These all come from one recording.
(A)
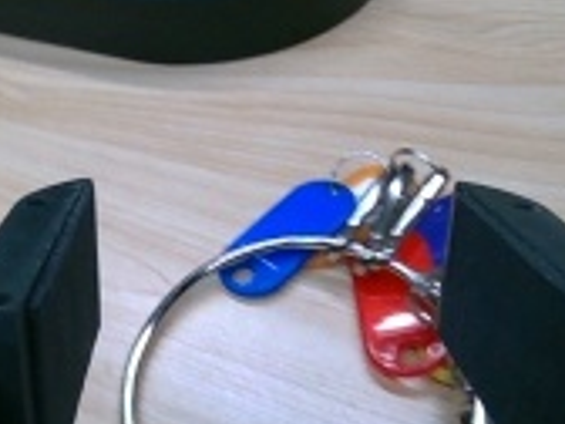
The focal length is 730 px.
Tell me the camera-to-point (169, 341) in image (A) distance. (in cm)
19.3 cm
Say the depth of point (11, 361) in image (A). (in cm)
6.9 cm
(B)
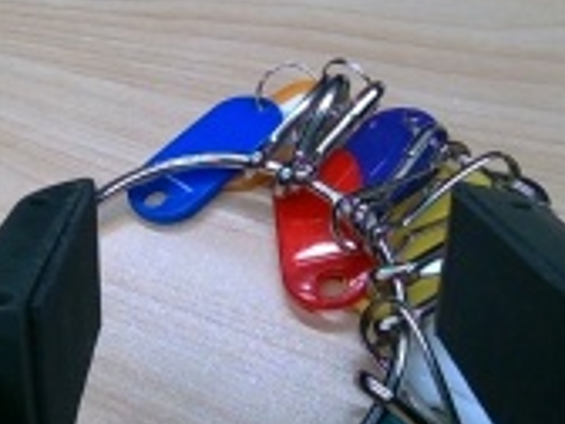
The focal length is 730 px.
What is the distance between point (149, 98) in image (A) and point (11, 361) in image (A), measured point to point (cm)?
20.7 cm
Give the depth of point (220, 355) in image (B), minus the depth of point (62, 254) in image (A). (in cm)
7.4 cm
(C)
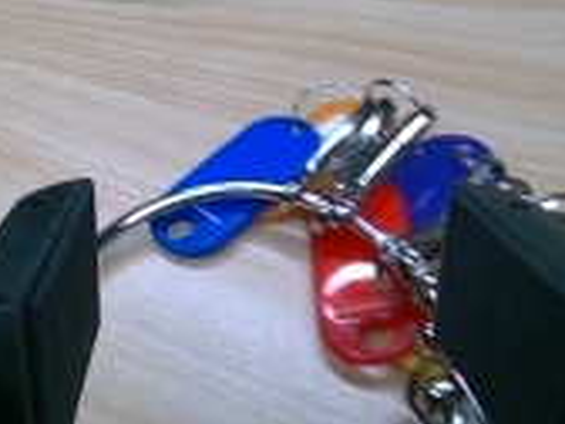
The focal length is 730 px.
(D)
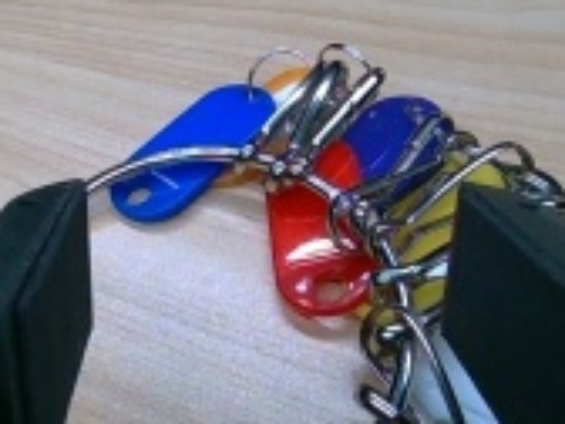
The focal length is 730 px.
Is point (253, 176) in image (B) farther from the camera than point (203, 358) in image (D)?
yes
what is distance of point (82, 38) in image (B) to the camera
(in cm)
22.8 cm
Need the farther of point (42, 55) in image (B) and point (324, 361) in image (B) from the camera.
point (42, 55) in image (B)
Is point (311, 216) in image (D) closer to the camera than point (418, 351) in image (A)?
yes
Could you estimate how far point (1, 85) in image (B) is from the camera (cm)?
21.5 cm
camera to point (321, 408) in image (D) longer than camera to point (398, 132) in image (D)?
no
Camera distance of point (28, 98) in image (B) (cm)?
21.0 cm
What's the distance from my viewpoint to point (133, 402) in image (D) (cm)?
13.9 cm
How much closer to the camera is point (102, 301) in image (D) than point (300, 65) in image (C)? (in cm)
5.2 cm
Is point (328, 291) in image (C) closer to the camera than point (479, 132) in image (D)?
yes
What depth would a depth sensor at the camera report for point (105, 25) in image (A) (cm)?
27.8 cm
